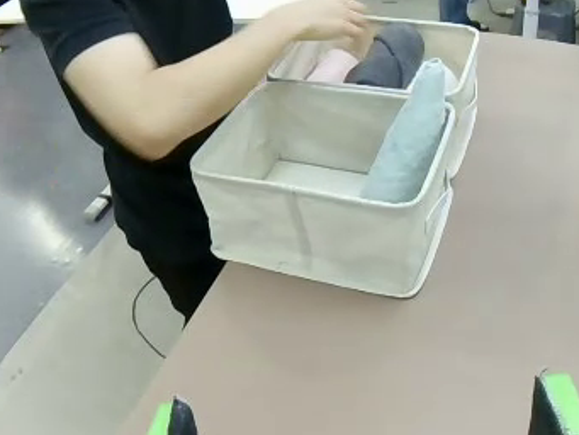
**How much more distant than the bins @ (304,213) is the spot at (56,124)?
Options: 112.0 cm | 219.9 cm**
219.9 cm

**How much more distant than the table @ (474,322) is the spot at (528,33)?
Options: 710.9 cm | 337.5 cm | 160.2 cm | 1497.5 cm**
160.2 cm

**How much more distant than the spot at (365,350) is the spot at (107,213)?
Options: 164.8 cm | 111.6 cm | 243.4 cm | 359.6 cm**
164.8 cm

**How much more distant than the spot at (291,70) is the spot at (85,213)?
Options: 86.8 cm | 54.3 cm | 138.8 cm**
138.8 cm

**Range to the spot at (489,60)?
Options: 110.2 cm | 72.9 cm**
110.2 cm

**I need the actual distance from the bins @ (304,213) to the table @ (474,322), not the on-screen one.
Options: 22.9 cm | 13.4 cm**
22.9 cm

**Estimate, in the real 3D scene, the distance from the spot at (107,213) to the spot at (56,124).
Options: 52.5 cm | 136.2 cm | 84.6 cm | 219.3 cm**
84.6 cm

